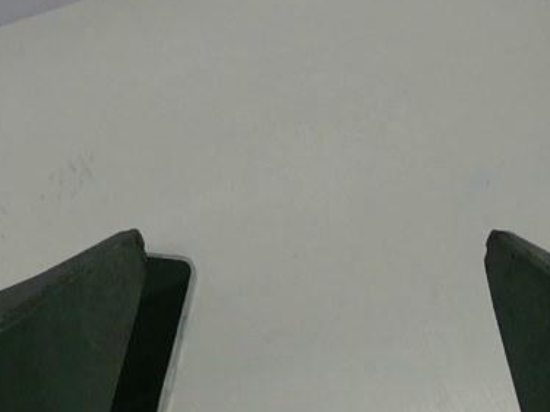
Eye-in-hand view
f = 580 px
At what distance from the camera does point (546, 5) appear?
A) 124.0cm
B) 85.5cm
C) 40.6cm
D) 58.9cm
D
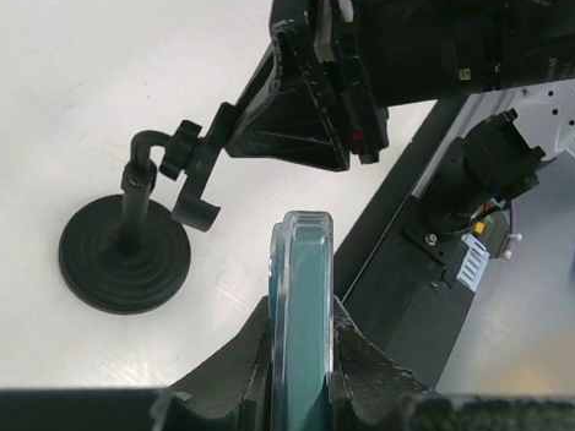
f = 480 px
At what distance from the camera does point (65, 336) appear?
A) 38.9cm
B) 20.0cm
A
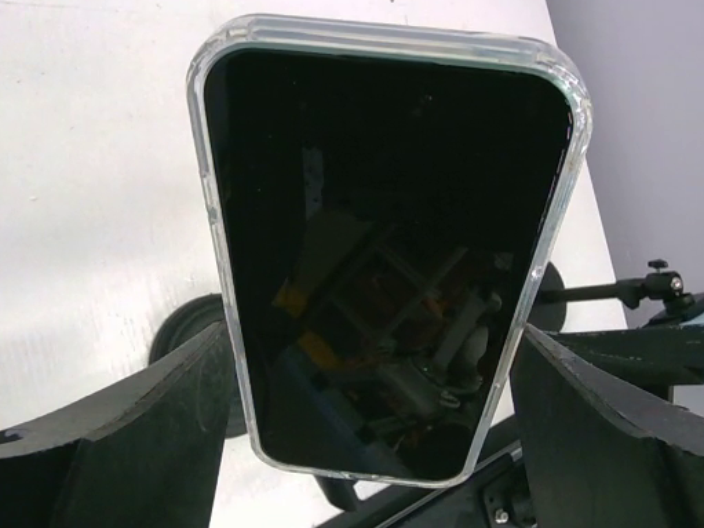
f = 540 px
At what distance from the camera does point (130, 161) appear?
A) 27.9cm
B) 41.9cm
B
